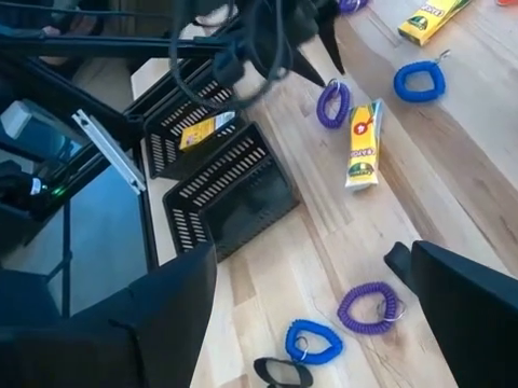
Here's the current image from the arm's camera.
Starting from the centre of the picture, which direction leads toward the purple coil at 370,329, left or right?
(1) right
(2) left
1
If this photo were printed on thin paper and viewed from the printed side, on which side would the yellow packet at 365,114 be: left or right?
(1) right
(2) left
1
